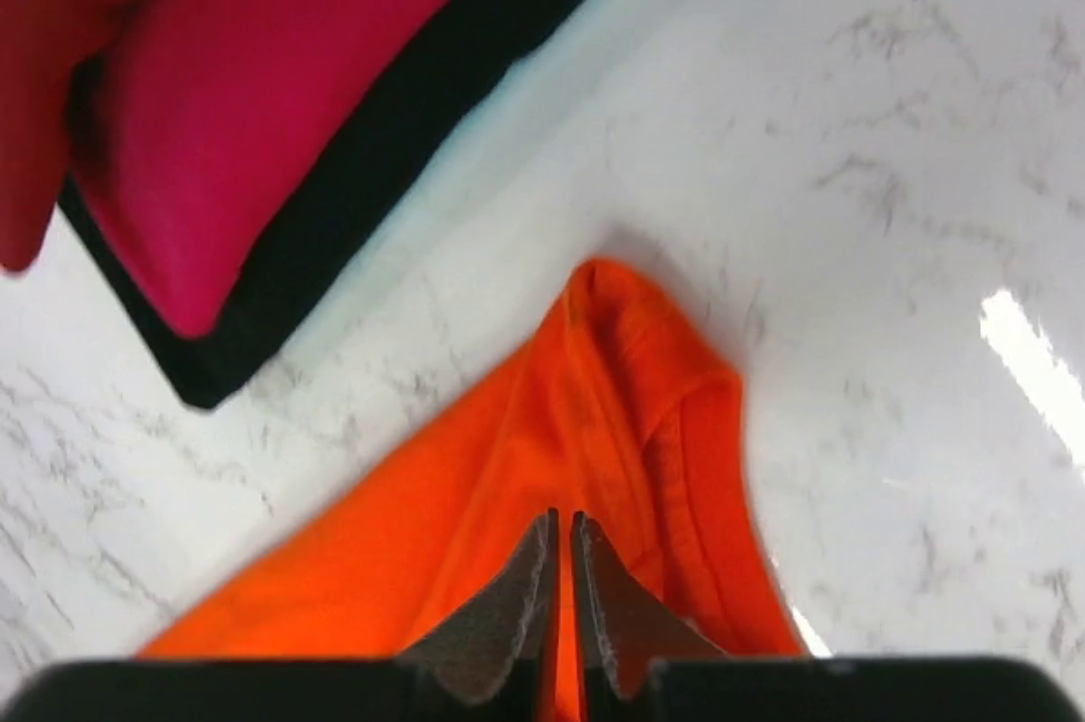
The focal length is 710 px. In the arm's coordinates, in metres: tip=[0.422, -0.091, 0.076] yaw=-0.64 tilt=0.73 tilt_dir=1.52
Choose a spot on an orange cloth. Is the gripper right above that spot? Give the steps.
Orange cloth: pixel (610, 422)
Going straight down, the gripper lands at: (642, 467)
Offset right in the image ≈ -0.010 m
Offset up in the image ≈ 0.011 m
Image right, in the arm's axes = (cos(yaw), sin(yaw)) = (cos(-0.64), sin(-0.64)) = (0.802, -0.597)
Image up, in the arm's axes = (-sin(yaw), cos(yaw)) = (0.597, 0.802)
Move = offset right × image right + offset up × image up = -0.010 × (0.802, -0.597) + 0.011 × (0.597, 0.802) = (-0.001, 0.015) m
New position = tip + move = (0.422, -0.091) + (-0.001, 0.015) = (0.421, -0.076) m
Distance to move = √((-0.001)² + 0.015²) = 0.015 m
Lined up (within 0.02 m)? 0.015 < 0.02, so yes
